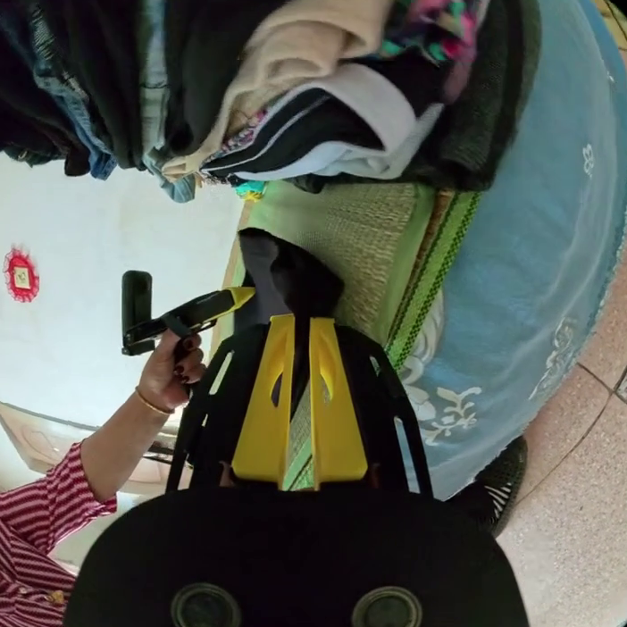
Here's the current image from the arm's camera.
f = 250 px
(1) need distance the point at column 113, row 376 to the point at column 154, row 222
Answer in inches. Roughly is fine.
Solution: Best guess: 37 in.
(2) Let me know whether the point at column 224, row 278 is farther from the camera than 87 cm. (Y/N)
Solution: Y
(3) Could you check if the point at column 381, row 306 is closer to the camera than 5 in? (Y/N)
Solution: N
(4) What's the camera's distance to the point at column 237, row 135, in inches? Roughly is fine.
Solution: It's roughly 7 in from the lens.
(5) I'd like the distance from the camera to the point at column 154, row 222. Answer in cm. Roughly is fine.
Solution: It's roughly 90 cm from the lens.
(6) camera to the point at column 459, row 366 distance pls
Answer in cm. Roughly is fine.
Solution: 17 cm from the camera.
